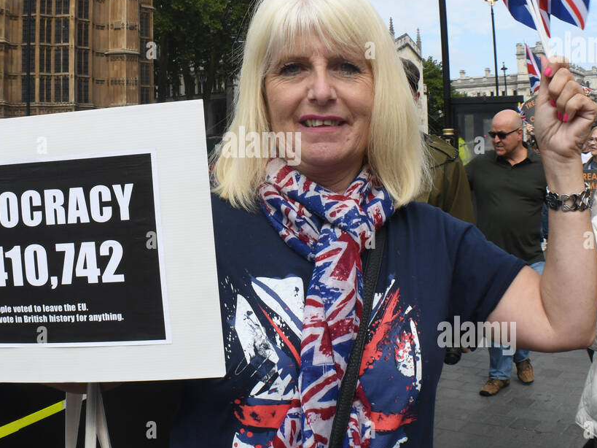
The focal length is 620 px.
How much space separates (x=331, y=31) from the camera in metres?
1.57

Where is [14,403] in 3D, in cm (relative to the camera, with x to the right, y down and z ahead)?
(-135, 85, 294)

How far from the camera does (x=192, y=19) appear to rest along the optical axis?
129 ft

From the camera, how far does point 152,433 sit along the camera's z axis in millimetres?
2688

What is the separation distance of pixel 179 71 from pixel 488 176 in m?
41.6

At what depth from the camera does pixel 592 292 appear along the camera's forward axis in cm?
157

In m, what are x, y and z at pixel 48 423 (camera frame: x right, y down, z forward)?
(-1.26, 1.00, 3.14)

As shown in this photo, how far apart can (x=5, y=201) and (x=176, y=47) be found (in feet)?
143

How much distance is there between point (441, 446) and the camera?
14.6ft

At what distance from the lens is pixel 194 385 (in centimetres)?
150

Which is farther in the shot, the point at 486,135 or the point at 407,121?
the point at 486,135

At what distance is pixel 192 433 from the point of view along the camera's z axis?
1.48m

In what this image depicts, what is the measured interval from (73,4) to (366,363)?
38312mm

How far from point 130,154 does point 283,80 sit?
0.46 meters

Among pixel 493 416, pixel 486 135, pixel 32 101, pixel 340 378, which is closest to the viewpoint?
pixel 340 378

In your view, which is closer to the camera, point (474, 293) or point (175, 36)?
point (474, 293)

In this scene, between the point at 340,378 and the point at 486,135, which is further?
the point at 486,135

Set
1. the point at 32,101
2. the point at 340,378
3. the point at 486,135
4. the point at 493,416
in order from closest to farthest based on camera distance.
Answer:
the point at 340,378
the point at 493,416
the point at 486,135
the point at 32,101

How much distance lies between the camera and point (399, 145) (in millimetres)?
1702

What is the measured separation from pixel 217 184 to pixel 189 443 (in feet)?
2.16

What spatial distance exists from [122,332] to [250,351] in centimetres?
31

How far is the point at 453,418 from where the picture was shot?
5085 mm

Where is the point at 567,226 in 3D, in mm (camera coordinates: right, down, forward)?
(644, 4, 1535)
